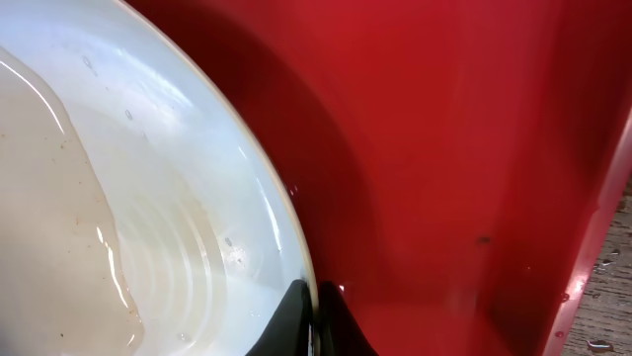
From where this photo was taken, how far away is the spot at pixel 547,129 (mm)? Roughly is fine.

71 millimeters

Please report the distance between the lens and the spot at pixel 285,23. I need it in mm. Roughly is fine.

77 millimeters

Tell me the distance from the viewpoint to the spot at pixel 276,190. I need it in mm. Roughly is fine.

85 millimeters

The spot at pixel 67,78 from the spot at pixel 547,129, distance (mm)? Roughly is fine.

122 millimeters

How far away does the spot at pixel 232,278 sit from the point where this was shot (mm)? Roughly is fine.

96 millimeters

What's the depth to the spot at pixel 236,38 (mm)? Roughly is fine.

80 millimeters

Range to the spot at pixel 67,78 (mm)? Roughly is fine.

87 millimeters

